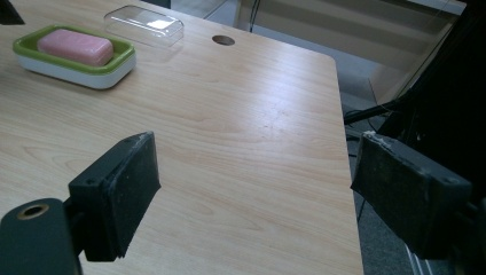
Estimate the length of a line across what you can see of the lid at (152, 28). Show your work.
True size ≈ 13.7 cm
Edges: (106, 15), (181, 37)
Size in the image = √((181 − 106)² + (37 − 15)²) = 78 px
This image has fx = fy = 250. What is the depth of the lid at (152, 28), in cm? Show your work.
Depth = focal length × true size ÷ size in the image = 250 × 13.7 ÷ 78 = 43.9 cm
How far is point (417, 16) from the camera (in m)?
1.265
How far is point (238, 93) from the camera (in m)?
0.393
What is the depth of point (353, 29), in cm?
137.3
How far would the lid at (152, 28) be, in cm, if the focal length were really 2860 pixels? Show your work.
Depth = focal length × true size ÷ size in the image = 2860 × 13.7 ÷ 78 = 502.3 cm
